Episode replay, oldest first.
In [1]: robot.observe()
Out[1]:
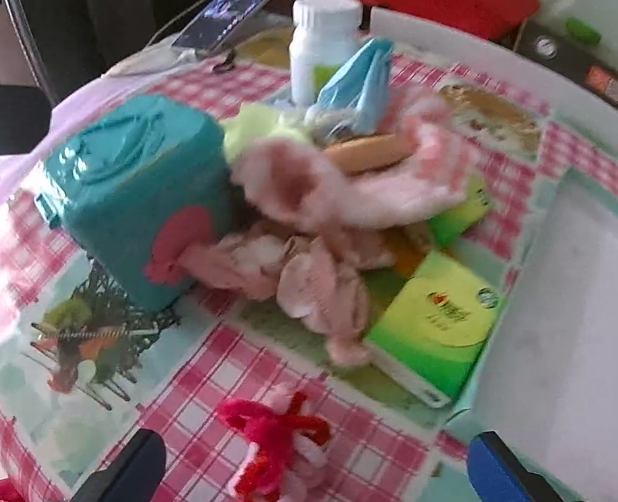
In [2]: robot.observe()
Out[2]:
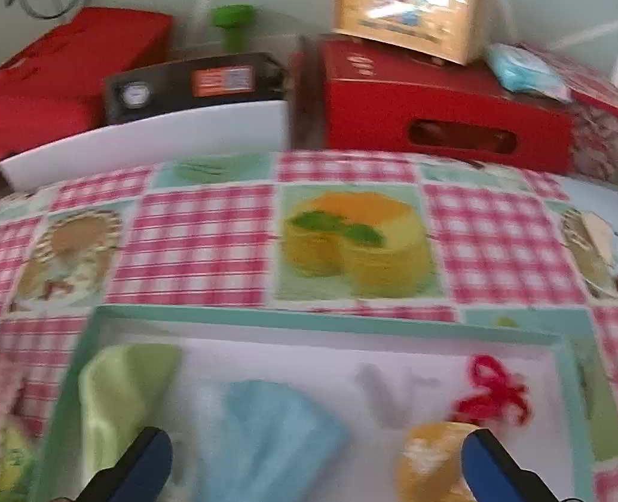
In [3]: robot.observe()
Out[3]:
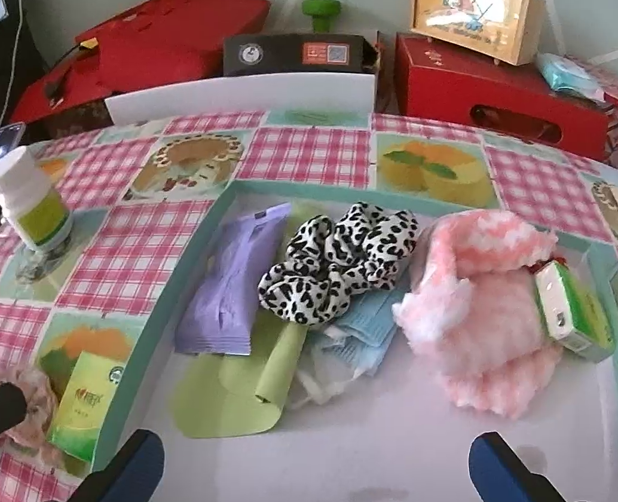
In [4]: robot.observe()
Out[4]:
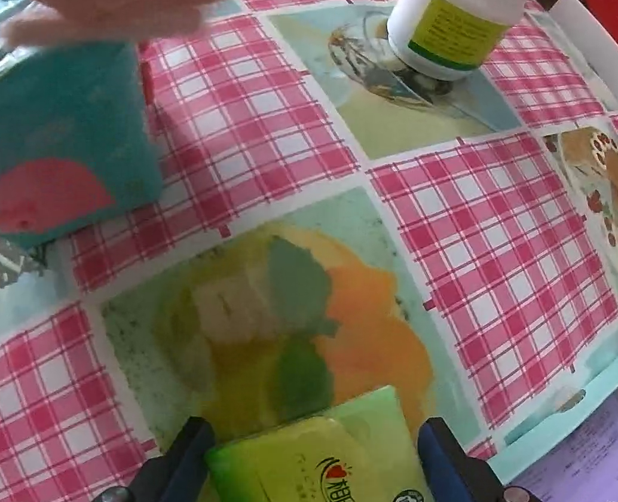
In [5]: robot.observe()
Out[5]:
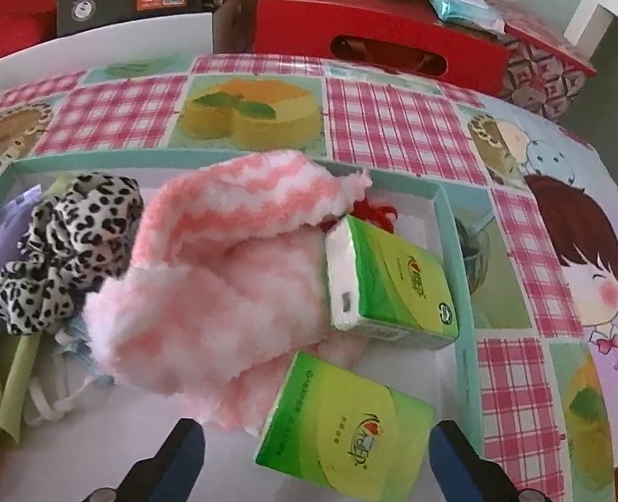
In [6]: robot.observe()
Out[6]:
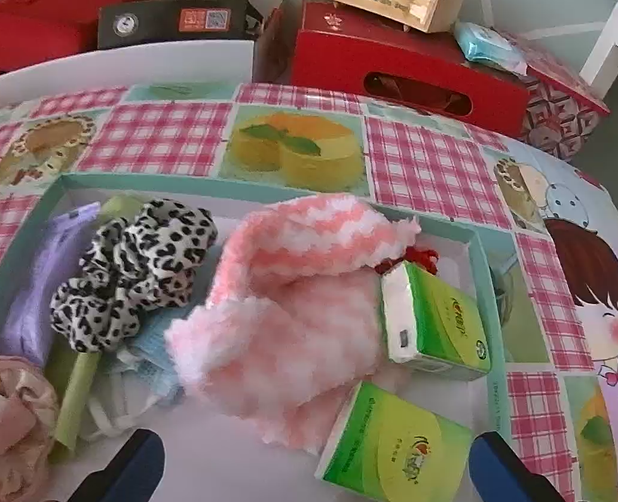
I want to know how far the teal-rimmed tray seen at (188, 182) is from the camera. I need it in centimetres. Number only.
22.1
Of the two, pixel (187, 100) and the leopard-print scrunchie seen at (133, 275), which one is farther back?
pixel (187, 100)
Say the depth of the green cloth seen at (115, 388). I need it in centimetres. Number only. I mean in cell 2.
15.6
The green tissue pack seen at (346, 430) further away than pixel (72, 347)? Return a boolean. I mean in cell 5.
False
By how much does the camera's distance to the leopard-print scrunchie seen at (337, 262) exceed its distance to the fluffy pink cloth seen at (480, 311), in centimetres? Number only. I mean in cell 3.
2.7
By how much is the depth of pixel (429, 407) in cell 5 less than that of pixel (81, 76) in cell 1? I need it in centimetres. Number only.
43.4
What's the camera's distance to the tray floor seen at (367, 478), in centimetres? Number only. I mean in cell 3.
15.3
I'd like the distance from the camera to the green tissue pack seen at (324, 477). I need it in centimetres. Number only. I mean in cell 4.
8.8
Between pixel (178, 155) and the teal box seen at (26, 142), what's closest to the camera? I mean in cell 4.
teal box seen at (26, 142)
